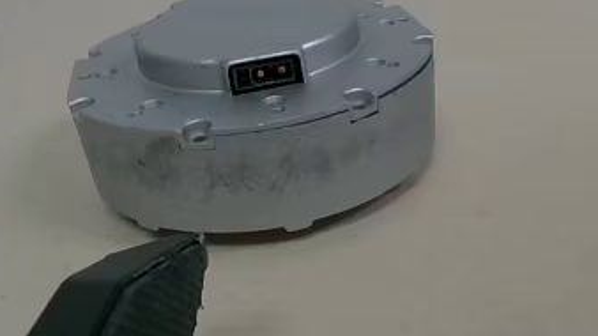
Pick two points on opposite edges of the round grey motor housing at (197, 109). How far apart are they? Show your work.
Physical size ≈ 8.1 cm
Edge pixels: (69, 109), (434, 109)
Size in pixels = 434 - 69 = 365 px
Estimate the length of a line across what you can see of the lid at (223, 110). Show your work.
Physical size ≈ 8.1 cm
Edge pixels: (69, 110), (434, 110)
Size in pixels = 434 - 69 = 365 px
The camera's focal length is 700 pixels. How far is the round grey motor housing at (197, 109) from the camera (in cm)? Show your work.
Distance from the camera = focal length · physical size / size in pixels = 700 · 8.1 / 365 = 15.5 cm
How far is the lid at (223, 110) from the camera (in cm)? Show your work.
Distance from the camera = focal length · physical size / size in pixels = 700 · 8.1 / 365 = 15.5 cm
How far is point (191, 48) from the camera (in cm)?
15.4
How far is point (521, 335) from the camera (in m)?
0.128
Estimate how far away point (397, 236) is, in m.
0.159
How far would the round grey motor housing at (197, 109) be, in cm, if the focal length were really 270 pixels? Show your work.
Distance from the camera = focal length · physical size / size in pixels = 270 · 8.1 / 365 = 6.0 cm
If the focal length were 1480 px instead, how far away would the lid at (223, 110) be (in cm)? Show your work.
Distance from the camera = focal length · physical size / size in pixels = 1480 · 8.1 / 365 = 32.8 cm
